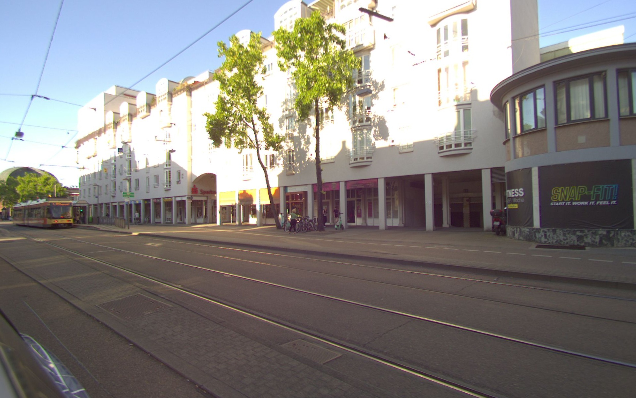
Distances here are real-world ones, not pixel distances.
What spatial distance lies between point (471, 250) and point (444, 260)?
13.7ft

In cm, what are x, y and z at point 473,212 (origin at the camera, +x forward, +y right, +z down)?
(2951, 1435, 124)

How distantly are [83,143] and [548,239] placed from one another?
256ft

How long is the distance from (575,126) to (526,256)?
5530 millimetres

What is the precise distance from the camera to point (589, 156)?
1165 centimetres

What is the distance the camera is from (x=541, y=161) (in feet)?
42.0

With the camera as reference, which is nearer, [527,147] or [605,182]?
[605,182]

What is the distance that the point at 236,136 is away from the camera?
25.5m

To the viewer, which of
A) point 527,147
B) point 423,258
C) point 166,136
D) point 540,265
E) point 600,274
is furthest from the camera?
point 166,136

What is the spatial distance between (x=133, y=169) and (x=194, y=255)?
45.3 m

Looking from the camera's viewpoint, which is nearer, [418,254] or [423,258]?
[423,258]

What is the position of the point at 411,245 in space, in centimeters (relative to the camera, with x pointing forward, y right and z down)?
(1517, 452, 214)

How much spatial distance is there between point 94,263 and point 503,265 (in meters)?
12.5

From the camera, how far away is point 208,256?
1203 cm

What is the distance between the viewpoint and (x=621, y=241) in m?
11.1

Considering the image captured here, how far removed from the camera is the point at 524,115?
13.8 meters

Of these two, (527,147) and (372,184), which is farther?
(372,184)

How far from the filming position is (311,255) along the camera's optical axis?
11.1m

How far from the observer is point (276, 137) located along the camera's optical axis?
25.8m

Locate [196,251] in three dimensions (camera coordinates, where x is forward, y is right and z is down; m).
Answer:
(14.11, -4.96, 2.22)

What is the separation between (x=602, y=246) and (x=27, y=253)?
70.9 ft

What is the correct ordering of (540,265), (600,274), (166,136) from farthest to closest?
(166,136) → (540,265) → (600,274)

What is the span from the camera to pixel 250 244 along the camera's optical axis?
15.0m
